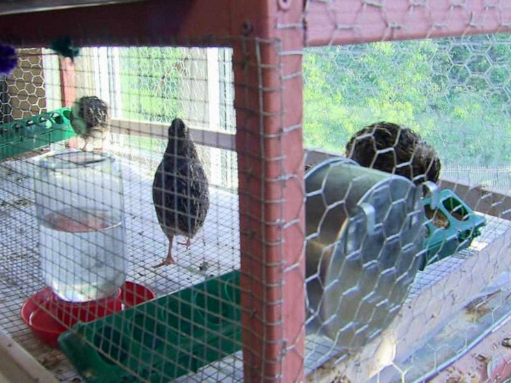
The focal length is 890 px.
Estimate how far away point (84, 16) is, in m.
0.866
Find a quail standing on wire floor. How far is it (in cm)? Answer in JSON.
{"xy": [180, 189], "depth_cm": 103.6}
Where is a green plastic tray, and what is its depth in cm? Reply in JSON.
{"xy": [12, 139], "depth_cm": 135.0}
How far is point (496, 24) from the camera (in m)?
0.880
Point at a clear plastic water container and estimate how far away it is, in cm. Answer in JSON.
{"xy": [81, 225], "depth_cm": 100.7}
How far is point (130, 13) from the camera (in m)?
0.819
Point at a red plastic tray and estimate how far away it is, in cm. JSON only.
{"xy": [69, 313], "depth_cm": 100.1}
